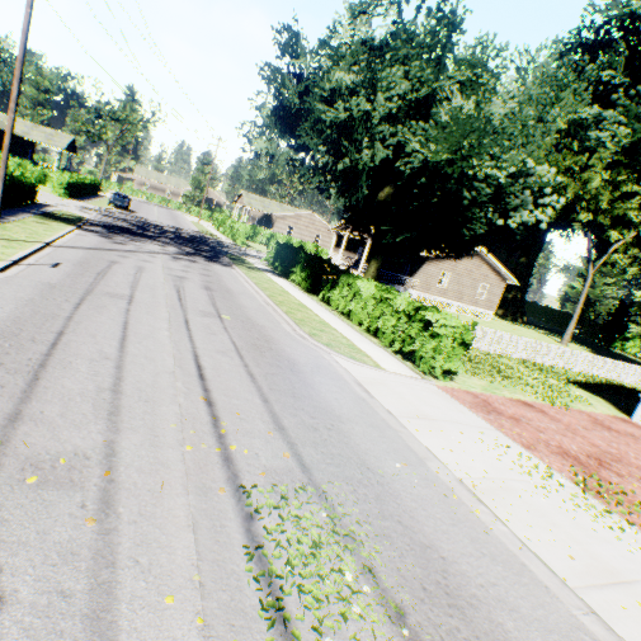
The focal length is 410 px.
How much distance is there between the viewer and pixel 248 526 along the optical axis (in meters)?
4.64

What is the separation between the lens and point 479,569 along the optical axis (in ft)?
17.4

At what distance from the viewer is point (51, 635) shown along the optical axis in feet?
9.59

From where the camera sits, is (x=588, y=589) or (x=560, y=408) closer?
(x=588, y=589)

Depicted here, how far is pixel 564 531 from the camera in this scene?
6.80 m

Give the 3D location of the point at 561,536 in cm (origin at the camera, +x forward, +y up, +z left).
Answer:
(665, -327, -363)

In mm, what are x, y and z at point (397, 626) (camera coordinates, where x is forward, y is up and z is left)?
(4089, -2921, -719)

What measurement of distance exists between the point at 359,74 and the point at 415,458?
14622 millimetres

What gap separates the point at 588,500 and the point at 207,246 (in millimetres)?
28346

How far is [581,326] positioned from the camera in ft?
224

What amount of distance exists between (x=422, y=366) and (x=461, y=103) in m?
12.2

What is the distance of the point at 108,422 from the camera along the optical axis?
557cm

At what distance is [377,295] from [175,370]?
10.5m

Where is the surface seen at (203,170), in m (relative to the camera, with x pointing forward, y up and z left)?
(74.46, 28.55, 22.38)

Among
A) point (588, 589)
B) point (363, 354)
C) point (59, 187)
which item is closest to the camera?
point (588, 589)

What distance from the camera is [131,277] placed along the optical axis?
1409 cm

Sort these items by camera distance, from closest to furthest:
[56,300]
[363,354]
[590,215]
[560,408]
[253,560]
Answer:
[253,560] < [56,300] < [363,354] < [560,408] < [590,215]

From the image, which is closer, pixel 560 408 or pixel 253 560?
pixel 253 560

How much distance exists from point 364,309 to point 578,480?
32.8 ft

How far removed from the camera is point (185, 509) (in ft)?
14.9

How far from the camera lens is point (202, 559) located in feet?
13.2

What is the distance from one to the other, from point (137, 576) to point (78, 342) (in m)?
5.46

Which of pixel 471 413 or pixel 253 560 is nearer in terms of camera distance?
pixel 253 560
